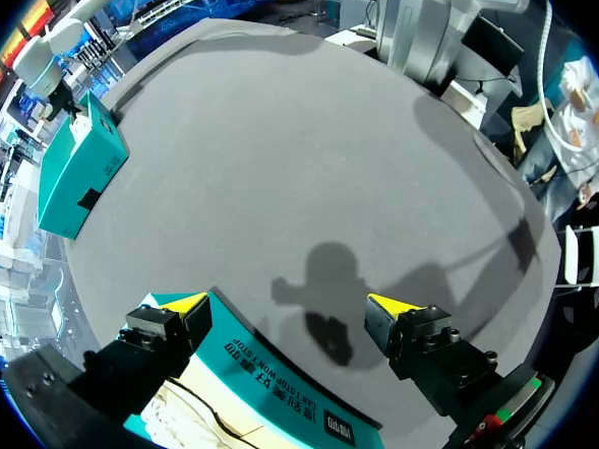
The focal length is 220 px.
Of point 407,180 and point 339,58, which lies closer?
point 407,180

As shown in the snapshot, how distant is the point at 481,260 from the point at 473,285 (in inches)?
1.93

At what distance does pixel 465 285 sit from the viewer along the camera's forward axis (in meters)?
0.269

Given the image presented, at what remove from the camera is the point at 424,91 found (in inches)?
14.60

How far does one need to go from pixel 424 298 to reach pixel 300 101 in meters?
0.416

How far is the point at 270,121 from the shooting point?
0.368m

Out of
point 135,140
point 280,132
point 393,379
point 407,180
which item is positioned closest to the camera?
point 393,379

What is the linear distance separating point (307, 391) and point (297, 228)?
0.783ft

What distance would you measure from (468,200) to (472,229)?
2.10 inches

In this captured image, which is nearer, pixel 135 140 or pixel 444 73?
pixel 135 140

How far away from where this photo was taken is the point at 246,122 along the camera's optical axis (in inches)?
14.63

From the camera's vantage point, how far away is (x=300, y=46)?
0.436 metres

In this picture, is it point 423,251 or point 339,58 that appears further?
point 339,58

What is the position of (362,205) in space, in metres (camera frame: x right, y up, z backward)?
(0.095, 0.028, -0.316)

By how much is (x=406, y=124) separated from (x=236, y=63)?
0.448m

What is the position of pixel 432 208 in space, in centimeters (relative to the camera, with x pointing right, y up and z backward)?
(21.9, 2.5, -30.6)

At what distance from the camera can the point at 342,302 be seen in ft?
0.929

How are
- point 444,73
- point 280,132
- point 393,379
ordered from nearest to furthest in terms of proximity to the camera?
point 393,379 < point 280,132 < point 444,73

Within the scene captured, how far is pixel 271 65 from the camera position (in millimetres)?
418

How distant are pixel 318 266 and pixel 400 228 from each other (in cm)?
13.7

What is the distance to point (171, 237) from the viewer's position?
1.064 feet

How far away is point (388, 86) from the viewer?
14.85 inches

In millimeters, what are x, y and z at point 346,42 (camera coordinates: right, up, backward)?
(228, 882, -744)
